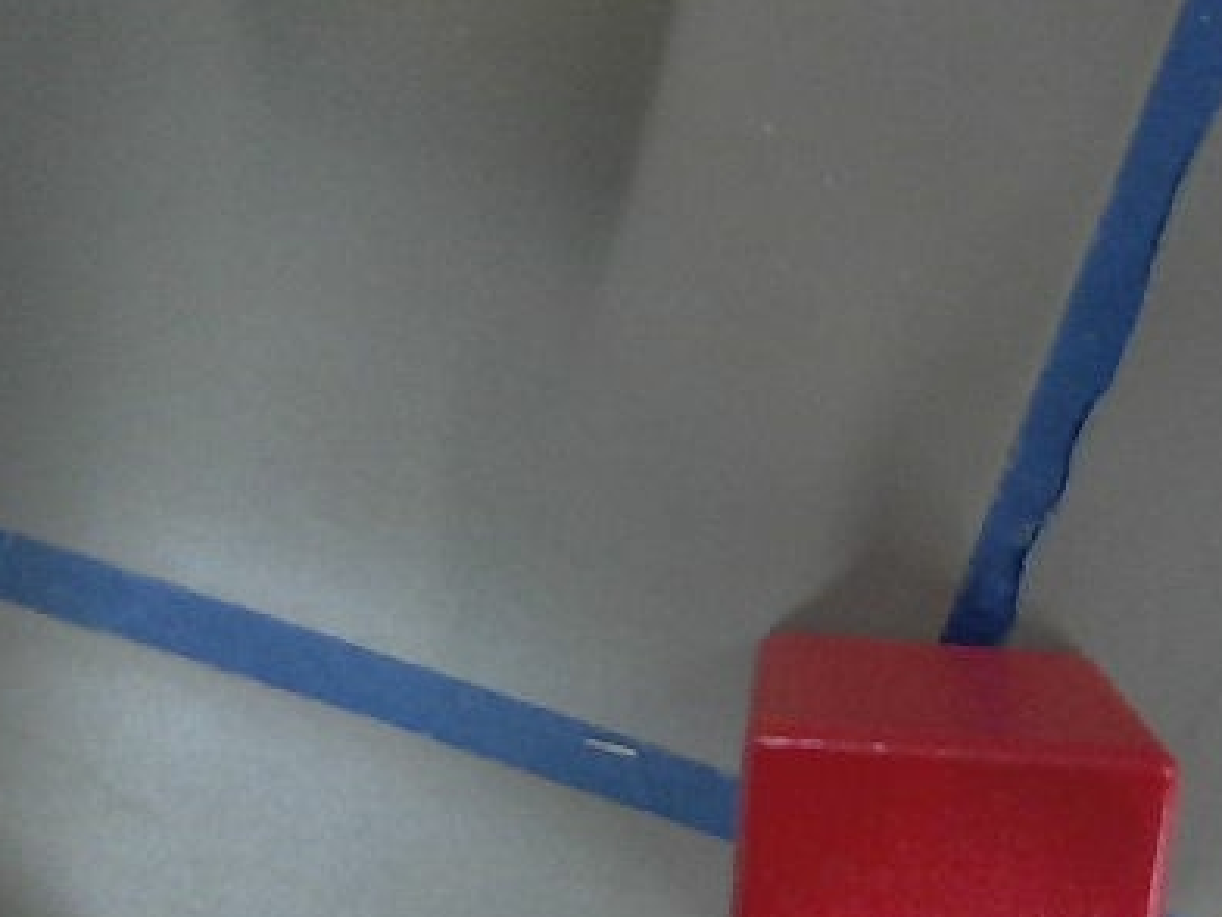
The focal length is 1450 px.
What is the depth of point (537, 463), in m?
0.204
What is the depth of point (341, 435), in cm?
20.3
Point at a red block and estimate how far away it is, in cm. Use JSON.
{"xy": [955, 821], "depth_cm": 16.3}
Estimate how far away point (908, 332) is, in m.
0.201
